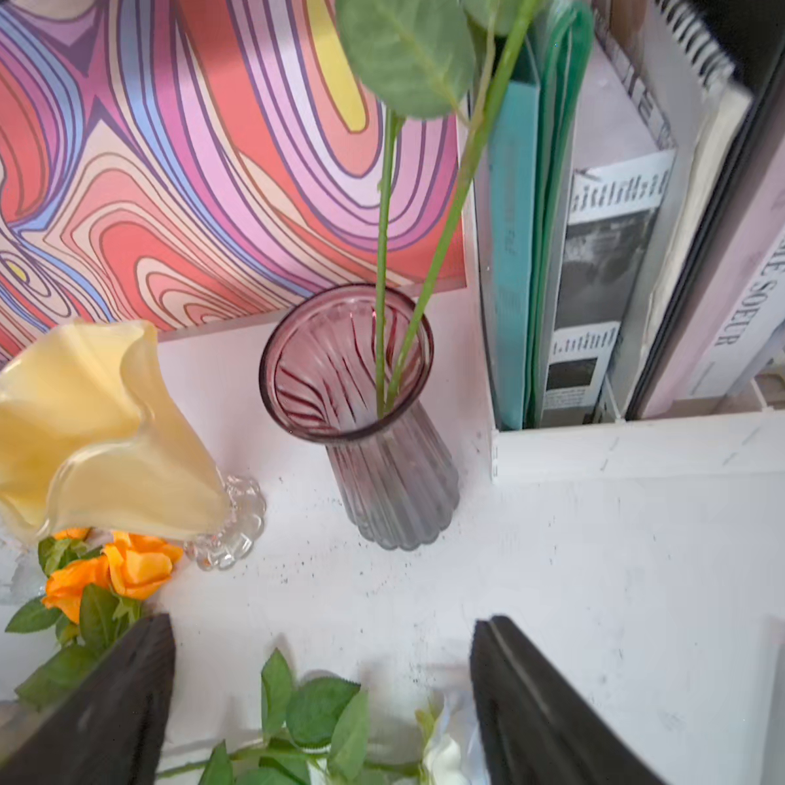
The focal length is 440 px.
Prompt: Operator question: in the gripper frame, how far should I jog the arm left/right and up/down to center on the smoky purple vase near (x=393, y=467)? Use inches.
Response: You'd move 1.5 inches right and 3.3 inches down.

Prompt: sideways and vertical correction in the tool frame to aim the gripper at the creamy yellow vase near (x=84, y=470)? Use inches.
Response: You'd move 5.5 inches left and 2.3 inches down.

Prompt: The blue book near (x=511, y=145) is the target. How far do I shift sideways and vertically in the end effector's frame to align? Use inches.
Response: Shift 2.5 inches right and 3.6 inches up.

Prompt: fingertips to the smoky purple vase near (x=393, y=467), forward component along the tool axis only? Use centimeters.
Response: That'd be 17.7 centimeters.

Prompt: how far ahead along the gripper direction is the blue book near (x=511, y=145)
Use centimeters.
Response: The blue book near (x=511, y=145) is 11.8 centimeters ahead.

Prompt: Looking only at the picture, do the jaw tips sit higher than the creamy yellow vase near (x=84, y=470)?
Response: No.

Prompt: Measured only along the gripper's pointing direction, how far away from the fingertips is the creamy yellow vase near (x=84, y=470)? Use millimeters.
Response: Around 138 millimeters to go.

